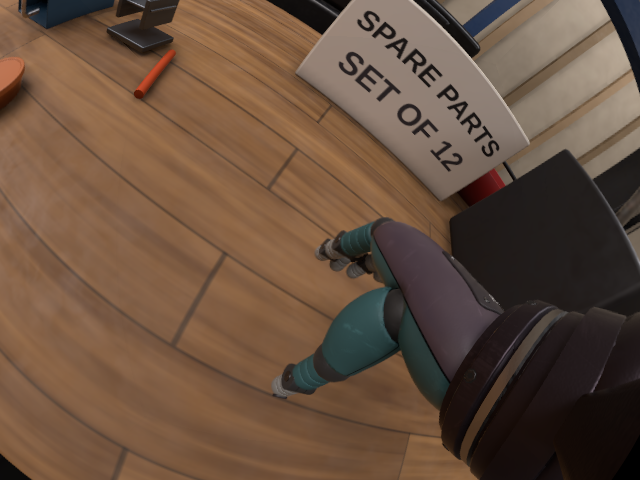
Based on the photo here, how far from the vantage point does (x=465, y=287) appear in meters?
0.082

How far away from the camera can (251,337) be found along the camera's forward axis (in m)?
0.237

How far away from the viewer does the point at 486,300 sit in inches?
3.02

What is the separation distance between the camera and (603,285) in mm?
210

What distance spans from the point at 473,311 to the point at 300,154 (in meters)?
0.369

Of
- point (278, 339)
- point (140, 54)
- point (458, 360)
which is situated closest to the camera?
point (458, 360)

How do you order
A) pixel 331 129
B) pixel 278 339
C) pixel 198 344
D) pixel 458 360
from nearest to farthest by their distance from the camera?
pixel 458 360, pixel 198 344, pixel 278 339, pixel 331 129

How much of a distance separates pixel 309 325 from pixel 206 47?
53.5cm

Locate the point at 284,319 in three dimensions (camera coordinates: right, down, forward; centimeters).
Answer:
(-3.8, 8.5, 26.6)

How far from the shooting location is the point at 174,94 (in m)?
0.298

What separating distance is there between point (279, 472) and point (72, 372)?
0.696ft

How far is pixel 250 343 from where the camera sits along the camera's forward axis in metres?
0.234

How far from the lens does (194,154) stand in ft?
0.928

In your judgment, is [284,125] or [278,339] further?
[284,125]

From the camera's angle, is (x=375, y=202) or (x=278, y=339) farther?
(x=375, y=202)

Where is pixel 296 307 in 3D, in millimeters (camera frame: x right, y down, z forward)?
(-26, 75, 281)

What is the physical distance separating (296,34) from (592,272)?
97.1 centimetres

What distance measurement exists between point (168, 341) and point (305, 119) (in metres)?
0.421

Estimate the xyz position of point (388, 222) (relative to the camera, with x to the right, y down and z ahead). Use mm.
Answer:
(36, -9, 134)

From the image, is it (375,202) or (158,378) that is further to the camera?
(375,202)

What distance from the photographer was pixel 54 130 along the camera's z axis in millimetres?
172

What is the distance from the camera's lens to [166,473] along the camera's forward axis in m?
0.129

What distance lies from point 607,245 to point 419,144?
45.5 centimetres
